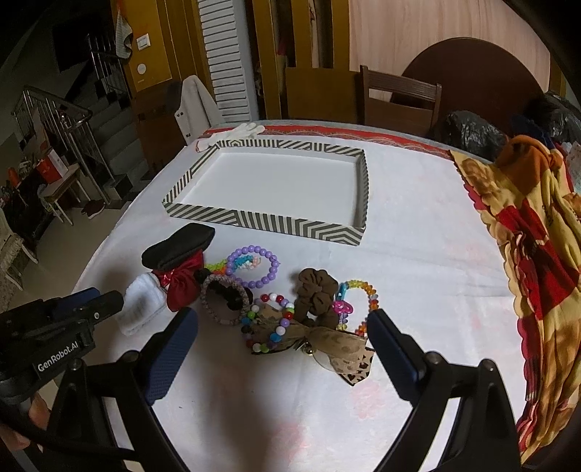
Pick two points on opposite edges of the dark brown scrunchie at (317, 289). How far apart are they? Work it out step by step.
Actual size ≈ 5.2 cm
Edge pixels: (315, 316), (322, 269)
Size in the image = sqrt((322 - 315)^2 + (316 - 269)^2) = 48 px
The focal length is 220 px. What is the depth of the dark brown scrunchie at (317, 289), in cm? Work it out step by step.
Distance from the camera = focal length * actual size / size in the image = 220 * 5.2 / 48 = 23.8 cm
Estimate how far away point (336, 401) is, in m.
0.182
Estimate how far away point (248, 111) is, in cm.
102.8
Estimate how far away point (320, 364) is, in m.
0.209
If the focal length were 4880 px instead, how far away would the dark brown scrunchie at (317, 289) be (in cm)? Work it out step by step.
Distance from the camera = focal length * actual size / size in the image = 4880 * 5.2 / 48 = 528.7 cm
